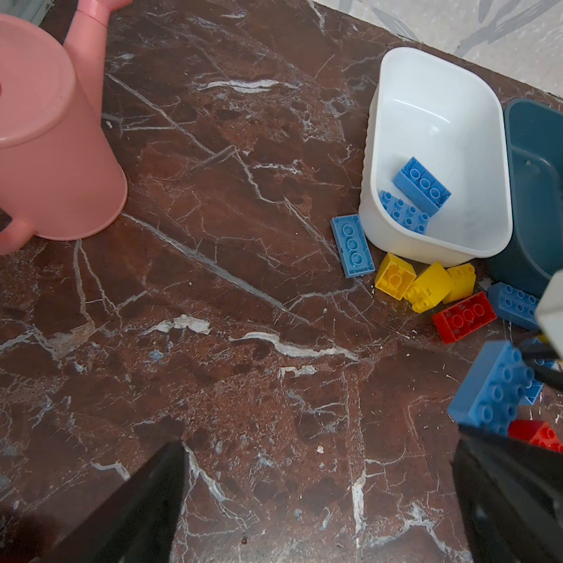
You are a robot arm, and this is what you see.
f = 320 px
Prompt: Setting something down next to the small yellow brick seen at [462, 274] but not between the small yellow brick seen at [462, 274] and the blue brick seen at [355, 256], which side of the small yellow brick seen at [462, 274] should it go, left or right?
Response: right

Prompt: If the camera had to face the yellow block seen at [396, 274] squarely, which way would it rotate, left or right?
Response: right

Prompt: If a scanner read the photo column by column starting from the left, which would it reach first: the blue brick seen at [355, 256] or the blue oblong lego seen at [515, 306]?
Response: the blue brick

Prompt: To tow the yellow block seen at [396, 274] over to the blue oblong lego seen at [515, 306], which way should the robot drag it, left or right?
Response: right

